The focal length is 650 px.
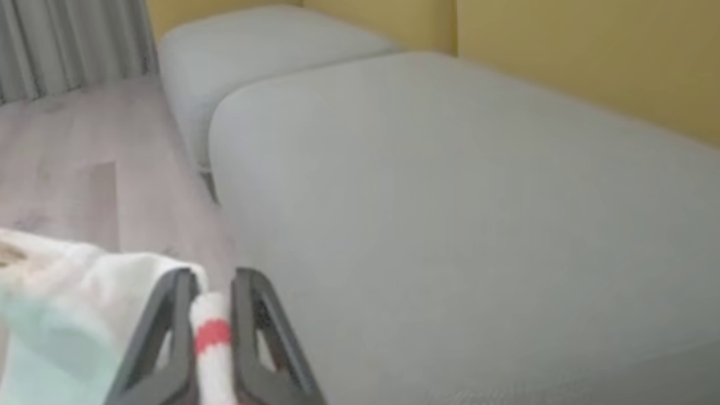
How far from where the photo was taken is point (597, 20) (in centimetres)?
116.3

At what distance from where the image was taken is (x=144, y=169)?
79.60 inches

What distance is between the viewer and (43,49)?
3.093 metres

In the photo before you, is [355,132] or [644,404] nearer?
[644,404]

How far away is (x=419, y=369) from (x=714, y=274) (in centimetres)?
28.4

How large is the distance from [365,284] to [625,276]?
0.234 metres

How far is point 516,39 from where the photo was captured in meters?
1.378

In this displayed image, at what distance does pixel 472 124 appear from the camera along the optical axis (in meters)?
1.037

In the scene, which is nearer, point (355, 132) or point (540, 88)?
point (355, 132)

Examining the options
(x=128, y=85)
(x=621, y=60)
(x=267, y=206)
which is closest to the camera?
(x=267, y=206)

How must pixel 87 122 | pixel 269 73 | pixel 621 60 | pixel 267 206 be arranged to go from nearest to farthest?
pixel 267 206
pixel 621 60
pixel 269 73
pixel 87 122

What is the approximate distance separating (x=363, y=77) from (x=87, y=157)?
4.162ft

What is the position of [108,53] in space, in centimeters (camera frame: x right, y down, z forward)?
(-128.7, -78.1, 321.4)

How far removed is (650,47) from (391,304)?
65.3 cm

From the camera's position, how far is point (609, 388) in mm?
571

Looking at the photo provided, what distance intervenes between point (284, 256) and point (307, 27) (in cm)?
125.0

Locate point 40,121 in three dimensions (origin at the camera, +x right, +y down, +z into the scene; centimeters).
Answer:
(-139.6, -36.9, 267.0)

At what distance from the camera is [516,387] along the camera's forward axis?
55.9cm

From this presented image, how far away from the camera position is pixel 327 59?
1.566 meters

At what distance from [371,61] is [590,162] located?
2.266ft

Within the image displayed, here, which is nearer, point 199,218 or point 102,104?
point 199,218

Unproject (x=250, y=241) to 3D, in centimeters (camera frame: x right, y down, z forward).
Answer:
(-17.8, 6.3, 105.4)

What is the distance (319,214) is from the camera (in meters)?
0.835
